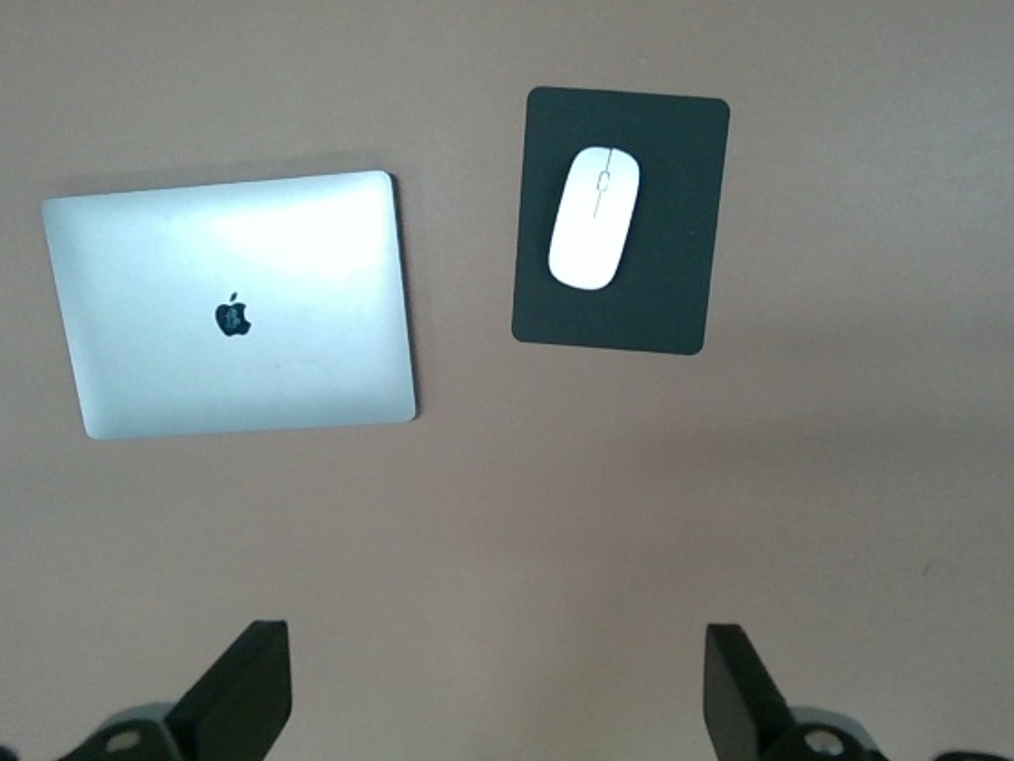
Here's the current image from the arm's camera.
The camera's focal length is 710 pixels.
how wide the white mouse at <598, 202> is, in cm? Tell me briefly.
A gripper closing on the white mouse at <598, 202> needs an opening of about 5.7 cm.

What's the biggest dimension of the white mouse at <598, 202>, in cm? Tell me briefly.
Taking its longest dimension, the white mouse at <598, 202> measures about 11.2 cm.

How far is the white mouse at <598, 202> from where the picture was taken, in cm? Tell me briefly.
Seen from the camera, the white mouse at <598, 202> lies at a depth of 56.2 cm.

